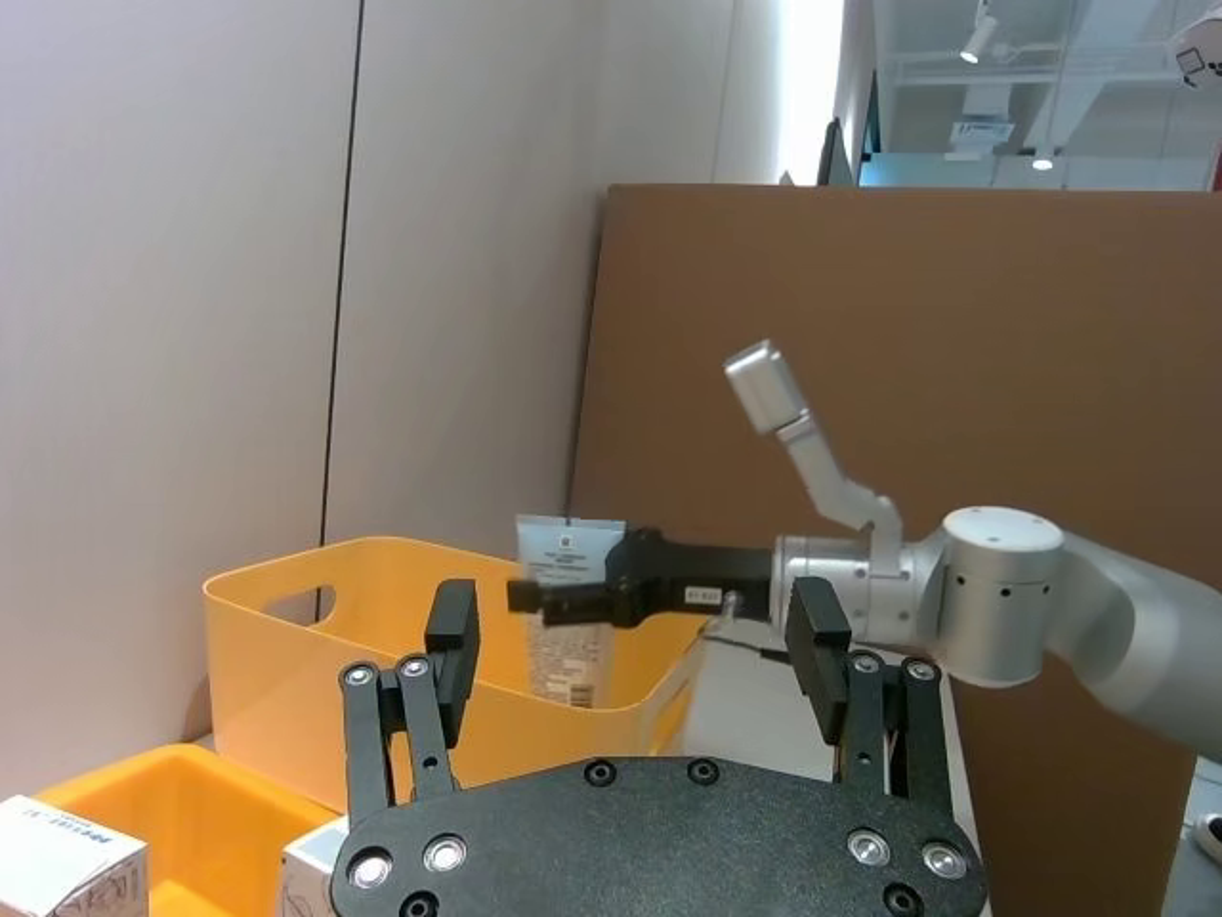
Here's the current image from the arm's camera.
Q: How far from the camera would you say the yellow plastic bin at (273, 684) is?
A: In this image, the depth of the yellow plastic bin at (273, 684) is roughly 439 millimeters.
